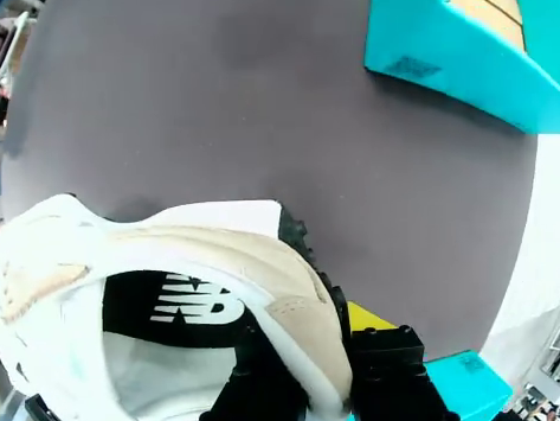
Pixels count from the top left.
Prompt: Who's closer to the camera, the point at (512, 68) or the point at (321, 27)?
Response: The point at (512, 68).

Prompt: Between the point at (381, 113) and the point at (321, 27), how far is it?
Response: 117 mm.

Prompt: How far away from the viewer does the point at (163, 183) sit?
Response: 248 mm.

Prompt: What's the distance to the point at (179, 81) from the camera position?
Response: 226 mm.

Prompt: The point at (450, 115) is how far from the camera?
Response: 232 mm.

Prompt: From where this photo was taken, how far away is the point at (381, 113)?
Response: 234 mm.

